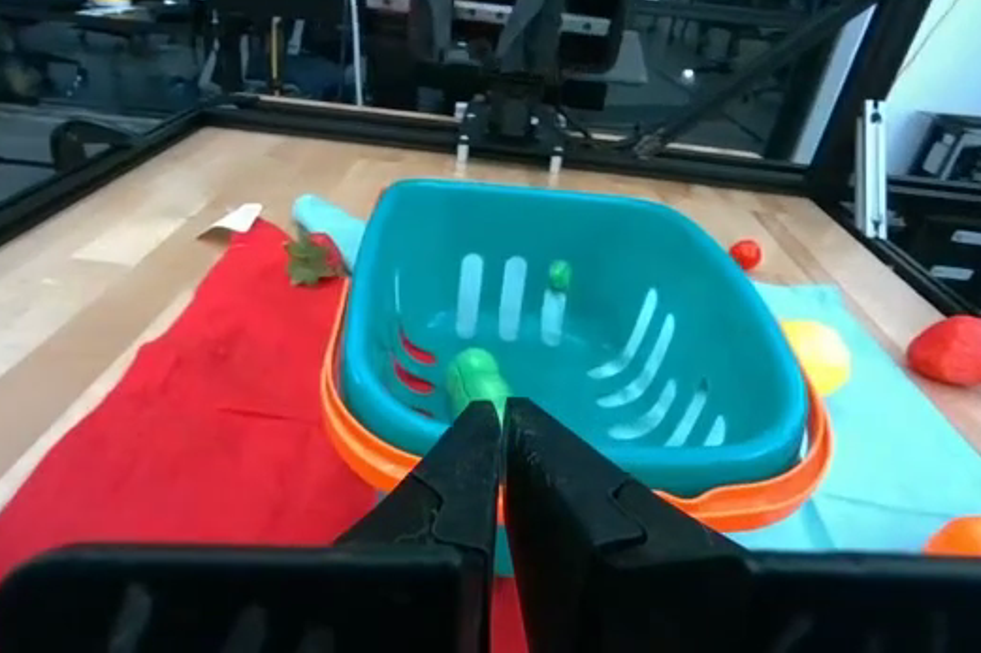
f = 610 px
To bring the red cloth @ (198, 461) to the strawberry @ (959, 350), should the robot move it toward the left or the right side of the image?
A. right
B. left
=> A
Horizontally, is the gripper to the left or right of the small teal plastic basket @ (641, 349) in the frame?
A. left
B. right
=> A
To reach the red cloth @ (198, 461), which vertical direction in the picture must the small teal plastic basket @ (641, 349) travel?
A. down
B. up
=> A
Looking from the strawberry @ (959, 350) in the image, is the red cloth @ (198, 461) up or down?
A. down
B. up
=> A
